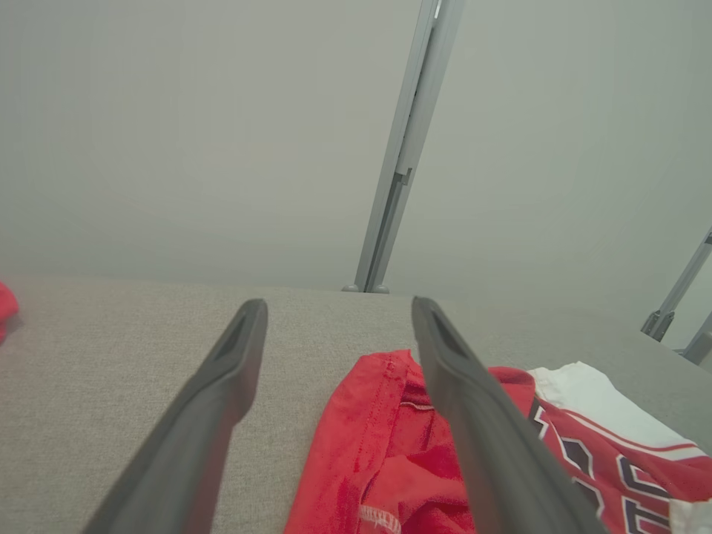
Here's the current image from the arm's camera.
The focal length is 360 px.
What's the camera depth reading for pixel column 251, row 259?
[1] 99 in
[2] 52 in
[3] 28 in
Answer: 3
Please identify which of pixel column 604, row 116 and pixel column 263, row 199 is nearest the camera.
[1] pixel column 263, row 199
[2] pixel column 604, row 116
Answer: 1
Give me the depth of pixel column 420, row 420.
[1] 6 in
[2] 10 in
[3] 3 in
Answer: 2
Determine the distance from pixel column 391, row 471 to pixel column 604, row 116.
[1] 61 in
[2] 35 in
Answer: 2
